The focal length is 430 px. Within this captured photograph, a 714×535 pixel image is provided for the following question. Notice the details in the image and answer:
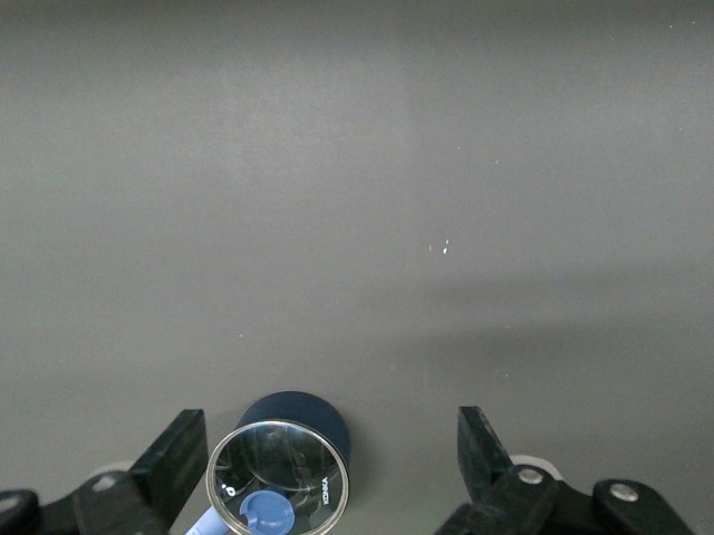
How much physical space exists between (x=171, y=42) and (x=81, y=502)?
1.765 feet

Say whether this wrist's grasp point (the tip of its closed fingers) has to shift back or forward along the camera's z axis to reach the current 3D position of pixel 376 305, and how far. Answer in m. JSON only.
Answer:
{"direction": "forward", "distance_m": 0.387}

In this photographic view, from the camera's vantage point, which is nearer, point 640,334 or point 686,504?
point 640,334

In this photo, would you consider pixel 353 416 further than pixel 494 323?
Yes

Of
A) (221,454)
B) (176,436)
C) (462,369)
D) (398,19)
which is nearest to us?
(176,436)

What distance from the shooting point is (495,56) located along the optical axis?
1.591ft

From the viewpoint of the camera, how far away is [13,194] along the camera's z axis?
547mm

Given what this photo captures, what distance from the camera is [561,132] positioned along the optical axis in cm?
49.7

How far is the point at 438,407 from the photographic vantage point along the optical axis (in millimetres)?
575

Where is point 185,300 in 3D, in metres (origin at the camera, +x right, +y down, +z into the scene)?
(-0.228, 0.037, 0.563)

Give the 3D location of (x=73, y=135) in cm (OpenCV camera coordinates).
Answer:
(-35.4, -16.9, 52.8)

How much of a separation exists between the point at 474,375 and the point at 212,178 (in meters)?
0.415

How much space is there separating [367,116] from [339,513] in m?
0.475

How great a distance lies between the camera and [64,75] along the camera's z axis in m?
0.514

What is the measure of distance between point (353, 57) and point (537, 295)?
14.23 inches

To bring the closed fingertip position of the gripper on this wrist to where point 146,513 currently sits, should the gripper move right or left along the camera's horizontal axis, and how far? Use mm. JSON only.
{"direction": "left", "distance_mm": 33}

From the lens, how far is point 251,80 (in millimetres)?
504

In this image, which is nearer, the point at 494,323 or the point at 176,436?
the point at 176,436

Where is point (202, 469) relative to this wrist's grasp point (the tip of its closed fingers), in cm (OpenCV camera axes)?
(-4.4, 0.6, -1.7)

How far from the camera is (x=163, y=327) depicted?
57.2 centimetres

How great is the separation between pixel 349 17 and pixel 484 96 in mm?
177

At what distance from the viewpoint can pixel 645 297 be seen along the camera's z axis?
531mm

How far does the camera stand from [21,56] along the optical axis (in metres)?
0.512

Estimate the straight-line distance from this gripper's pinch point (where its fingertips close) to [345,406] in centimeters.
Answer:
43.4

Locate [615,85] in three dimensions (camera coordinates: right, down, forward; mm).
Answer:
(288, -211, 484)

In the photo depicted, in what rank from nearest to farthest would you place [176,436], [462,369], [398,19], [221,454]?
[176,436]
[398,19]
[221,454]
[462,369]

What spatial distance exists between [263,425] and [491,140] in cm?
42.5
